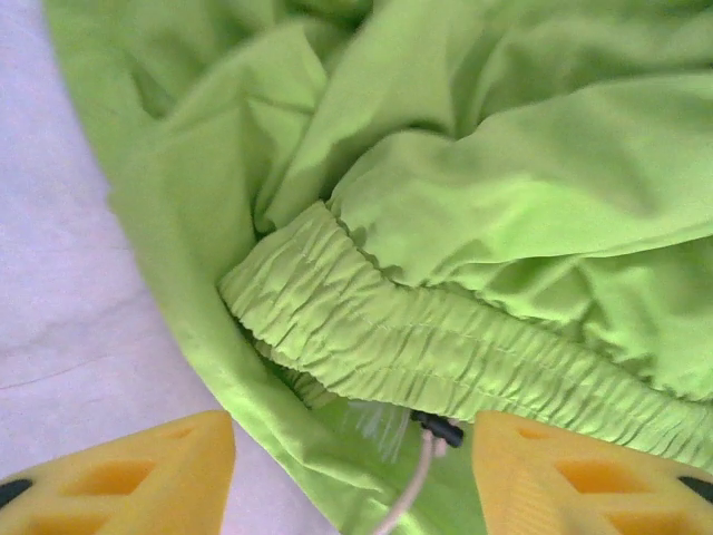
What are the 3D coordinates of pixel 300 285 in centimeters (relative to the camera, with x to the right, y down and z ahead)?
(-1.7, 0.6, 15.3)

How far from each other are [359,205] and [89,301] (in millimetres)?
112

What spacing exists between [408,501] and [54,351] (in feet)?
0.487

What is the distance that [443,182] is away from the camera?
5.63 inches

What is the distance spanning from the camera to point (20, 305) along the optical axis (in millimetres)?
162

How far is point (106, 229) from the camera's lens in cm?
17.3

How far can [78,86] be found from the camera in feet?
0.567

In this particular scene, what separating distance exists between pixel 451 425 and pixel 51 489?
0.506ft

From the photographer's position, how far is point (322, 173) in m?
0.168

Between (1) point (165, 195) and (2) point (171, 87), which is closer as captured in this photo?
(1) point (165, 195)

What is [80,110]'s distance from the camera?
17.3 centimetres

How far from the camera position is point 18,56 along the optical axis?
0.168m

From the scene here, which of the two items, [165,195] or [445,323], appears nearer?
[165,195]

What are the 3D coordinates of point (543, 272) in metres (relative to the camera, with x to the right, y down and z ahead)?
(0.071, 0.001, 0.159)

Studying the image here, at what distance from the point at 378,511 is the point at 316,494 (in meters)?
0.025

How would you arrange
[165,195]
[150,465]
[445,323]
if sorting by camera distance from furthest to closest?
[445,323]
[165,195]
[150,465]

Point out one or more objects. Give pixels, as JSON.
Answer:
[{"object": "lime green shorts", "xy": [502, 167]}]

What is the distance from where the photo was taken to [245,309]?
0.507ft
